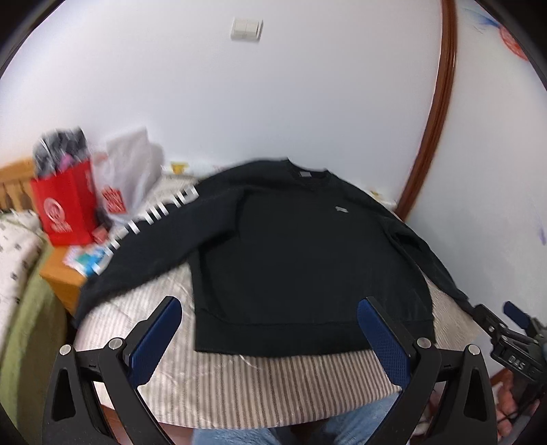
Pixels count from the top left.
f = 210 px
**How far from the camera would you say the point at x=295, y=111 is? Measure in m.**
0.580 meters

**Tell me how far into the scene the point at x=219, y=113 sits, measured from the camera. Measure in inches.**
21.8 inches

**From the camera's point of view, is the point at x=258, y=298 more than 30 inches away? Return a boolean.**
false

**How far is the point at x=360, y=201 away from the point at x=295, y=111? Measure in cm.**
38.3 centimeters

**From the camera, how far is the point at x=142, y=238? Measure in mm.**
358 millimeters

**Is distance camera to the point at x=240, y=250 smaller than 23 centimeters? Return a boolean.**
false

